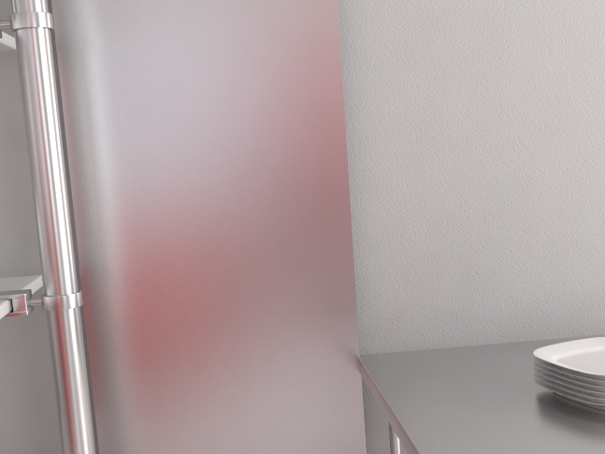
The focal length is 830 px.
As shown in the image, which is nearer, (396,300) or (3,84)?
(3,84)

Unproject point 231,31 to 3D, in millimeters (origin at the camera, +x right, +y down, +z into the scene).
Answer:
(-151, -412, 1758)

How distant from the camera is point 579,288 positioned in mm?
1959

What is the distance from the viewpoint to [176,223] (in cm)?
179

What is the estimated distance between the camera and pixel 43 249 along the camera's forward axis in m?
1.50

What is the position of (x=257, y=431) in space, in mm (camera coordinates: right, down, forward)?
(-101, 459, 1849)

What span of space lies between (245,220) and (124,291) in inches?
12.1

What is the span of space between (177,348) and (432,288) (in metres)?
0.60

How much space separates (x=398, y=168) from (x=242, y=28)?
1.53 feet

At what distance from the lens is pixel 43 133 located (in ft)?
4.84

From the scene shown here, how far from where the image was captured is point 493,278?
194 centimetres

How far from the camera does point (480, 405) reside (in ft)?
4.88

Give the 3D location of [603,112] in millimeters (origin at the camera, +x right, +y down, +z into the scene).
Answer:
(676, -256, 1924)

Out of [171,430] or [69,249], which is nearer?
[69,249]

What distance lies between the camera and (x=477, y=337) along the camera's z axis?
1948 millimetres

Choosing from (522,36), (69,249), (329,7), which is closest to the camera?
(69,249)

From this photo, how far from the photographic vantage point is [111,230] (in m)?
1.77

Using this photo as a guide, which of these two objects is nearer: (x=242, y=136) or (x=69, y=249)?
(x=69, y=249)

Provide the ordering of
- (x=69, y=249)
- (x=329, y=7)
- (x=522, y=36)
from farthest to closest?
(x=522, y=36), (x=329, y=7), (x=69, y=249)

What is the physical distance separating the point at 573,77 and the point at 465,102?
0.25m

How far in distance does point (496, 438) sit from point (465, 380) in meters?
0.32

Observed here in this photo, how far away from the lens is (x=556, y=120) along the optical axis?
191 centimetres

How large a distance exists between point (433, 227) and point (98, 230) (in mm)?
752
